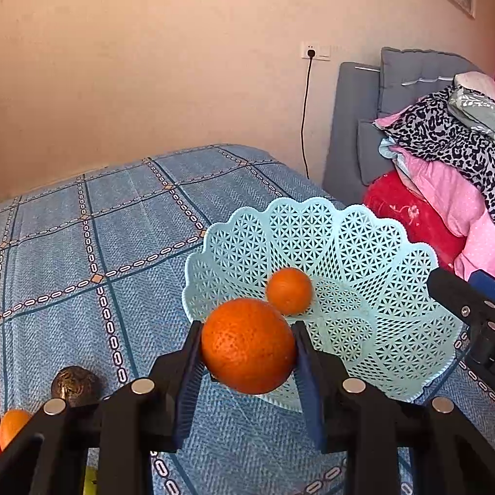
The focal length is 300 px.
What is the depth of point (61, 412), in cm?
6.0
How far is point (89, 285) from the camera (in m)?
0.273
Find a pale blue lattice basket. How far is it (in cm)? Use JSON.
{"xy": [372, 313], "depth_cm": 25.3}
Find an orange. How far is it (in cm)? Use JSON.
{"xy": [247, 343], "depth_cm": 9.6}
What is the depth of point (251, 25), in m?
0.941
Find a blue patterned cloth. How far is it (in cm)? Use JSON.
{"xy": [69, 273], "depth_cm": 28.1}
